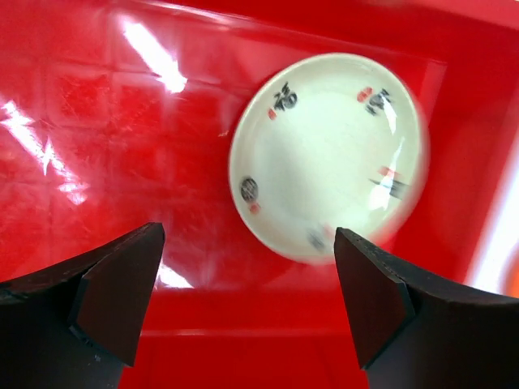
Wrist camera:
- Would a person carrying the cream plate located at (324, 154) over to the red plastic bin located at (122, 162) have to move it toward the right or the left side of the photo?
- left
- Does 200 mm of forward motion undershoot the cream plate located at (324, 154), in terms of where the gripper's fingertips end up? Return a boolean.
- false
